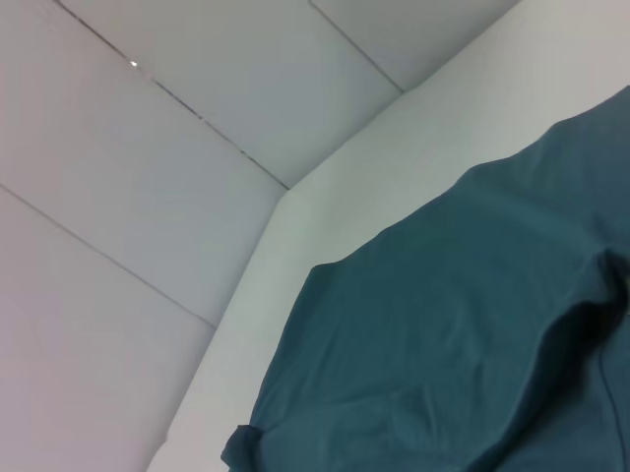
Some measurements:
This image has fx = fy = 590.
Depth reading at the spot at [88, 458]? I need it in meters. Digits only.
0.874
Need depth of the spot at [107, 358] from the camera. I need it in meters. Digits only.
0.947
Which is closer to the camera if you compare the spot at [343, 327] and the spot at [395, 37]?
spot at [343, 327]
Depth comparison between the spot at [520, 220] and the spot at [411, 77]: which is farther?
spot at [411, 77]
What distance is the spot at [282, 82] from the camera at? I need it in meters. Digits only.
1.091
